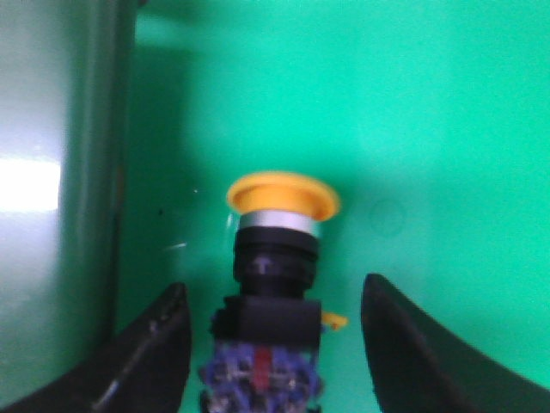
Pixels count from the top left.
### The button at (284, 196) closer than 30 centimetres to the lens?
Yes

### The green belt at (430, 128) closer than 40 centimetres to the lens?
Yes

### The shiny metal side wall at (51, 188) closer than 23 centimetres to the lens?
Yes

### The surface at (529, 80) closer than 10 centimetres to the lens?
No

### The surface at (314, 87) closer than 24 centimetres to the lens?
Yes

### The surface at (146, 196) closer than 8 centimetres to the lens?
No

